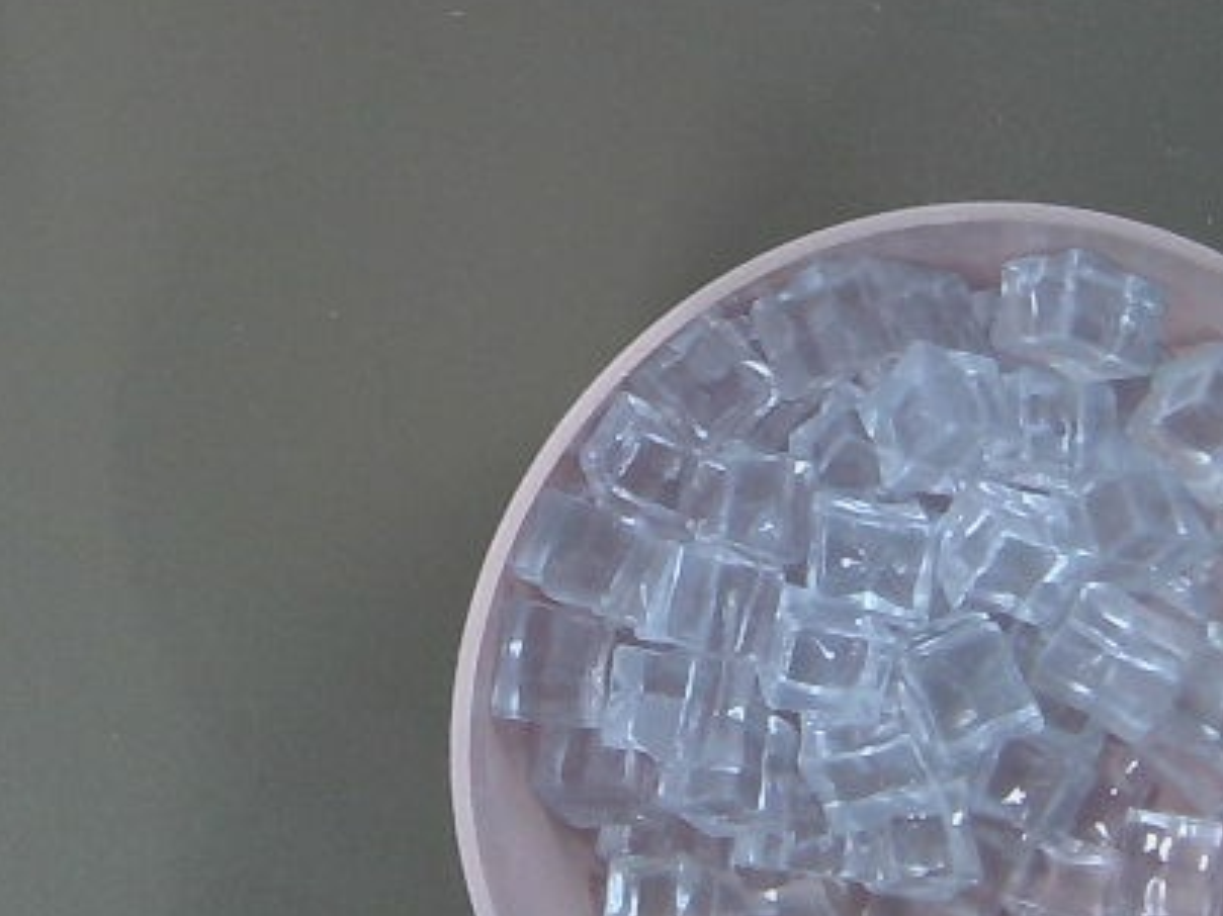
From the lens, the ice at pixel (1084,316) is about 27.8 centimetres away.
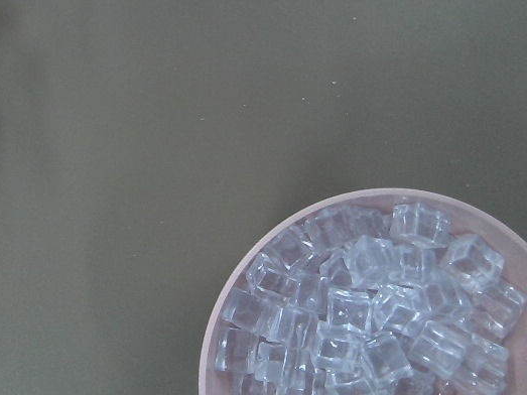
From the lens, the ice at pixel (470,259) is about 26.3 centimetres away.
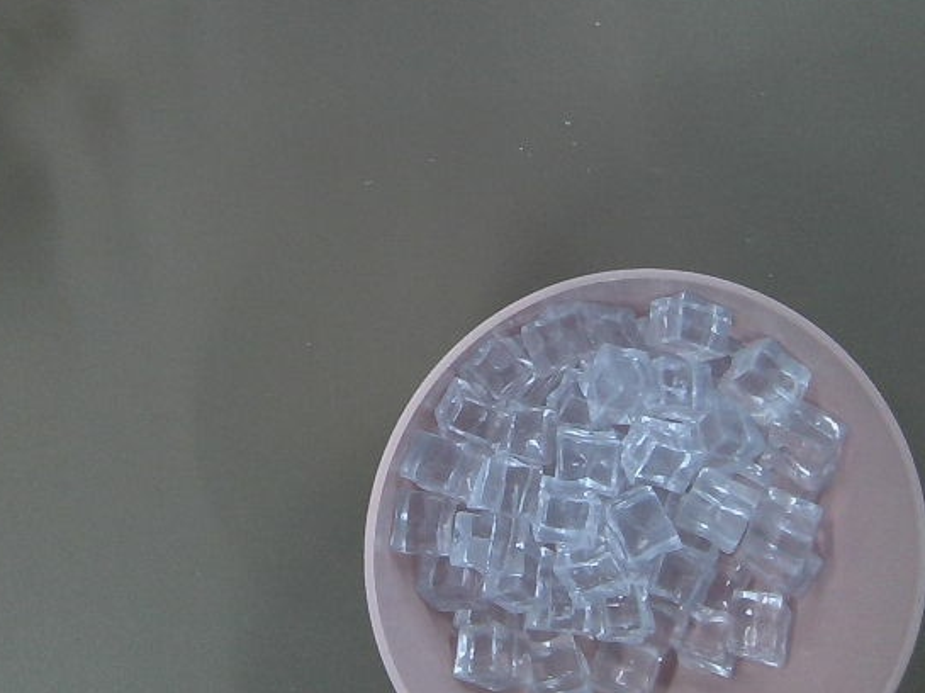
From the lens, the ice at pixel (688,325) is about 29.6 centimetres away.
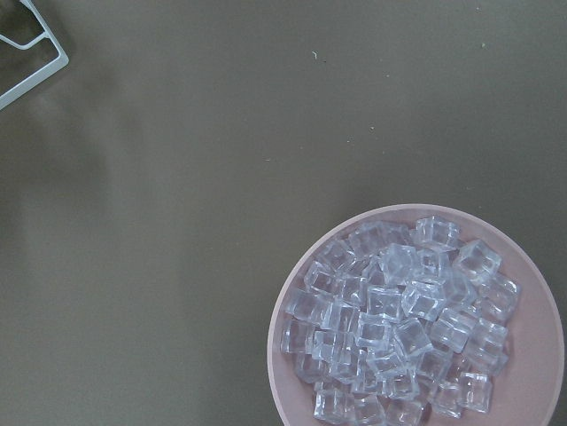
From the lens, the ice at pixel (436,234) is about 29.5 centimetres away.
